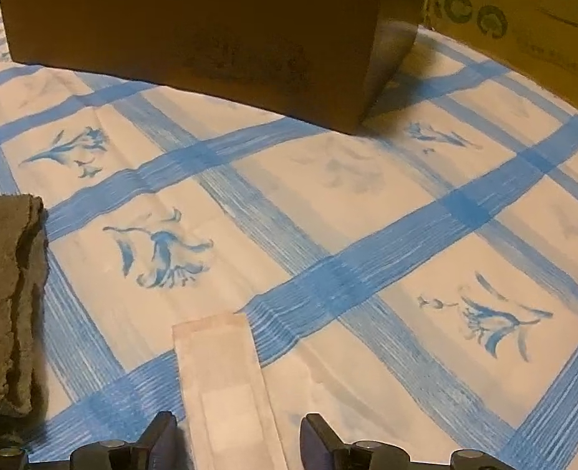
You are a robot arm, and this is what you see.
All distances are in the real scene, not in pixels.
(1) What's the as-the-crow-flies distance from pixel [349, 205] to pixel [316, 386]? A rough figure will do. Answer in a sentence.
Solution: The distance from pixel [349, 205] to pixel [316, 386] is 4 inches.
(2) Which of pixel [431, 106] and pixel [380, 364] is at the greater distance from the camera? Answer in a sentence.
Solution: Of pixel [431, 106] and pixel [380, 364], the one farther from the camera is pixel [431, 106].
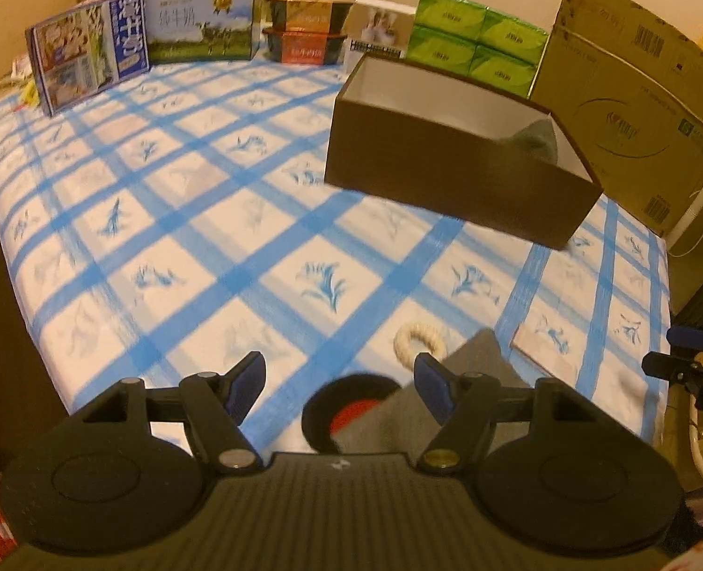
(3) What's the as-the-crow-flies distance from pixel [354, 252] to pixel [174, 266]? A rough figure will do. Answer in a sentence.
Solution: The distance from pixel [354, 252] to pixel [174, 266] is 7 inches.
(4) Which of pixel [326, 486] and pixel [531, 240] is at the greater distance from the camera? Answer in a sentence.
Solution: Of pixel [326, 486] and pixel [531, 240], the one farther from the camera is pixel [531, 240].
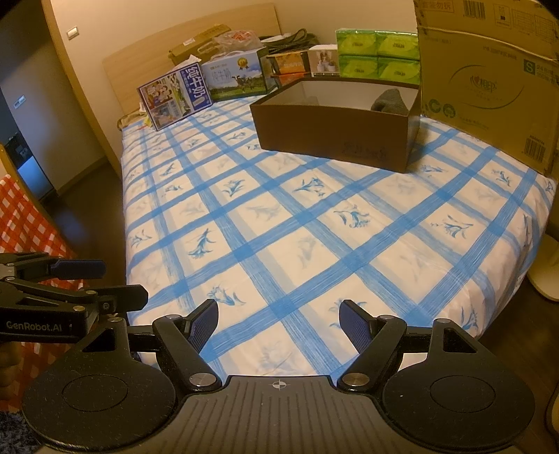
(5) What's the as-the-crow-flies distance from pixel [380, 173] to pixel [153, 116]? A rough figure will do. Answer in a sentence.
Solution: The distance from pixel [380, 173] to pixel [153, 116] is 37 inches.
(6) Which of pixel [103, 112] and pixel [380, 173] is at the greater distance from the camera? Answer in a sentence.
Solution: Of pixel [103, 112] and pixel [380, 173], the one farther from the camera is pixel [103, 112].
